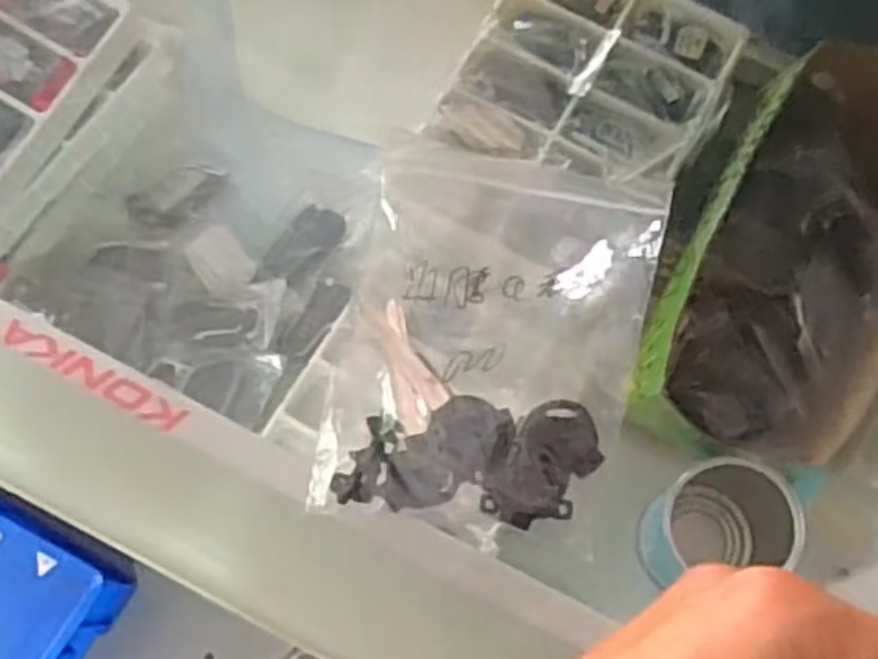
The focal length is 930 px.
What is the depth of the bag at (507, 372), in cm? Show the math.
Endpoints: (533, 161), (441, 529)
Physical size ≈ 15.0 cm
Size in the image = √((533 − 441)² + (529 − 161)²) = 379 px
Depth = focal length × physical size / size in the image = 930 × 15.0 / 379 = 36.8 cm
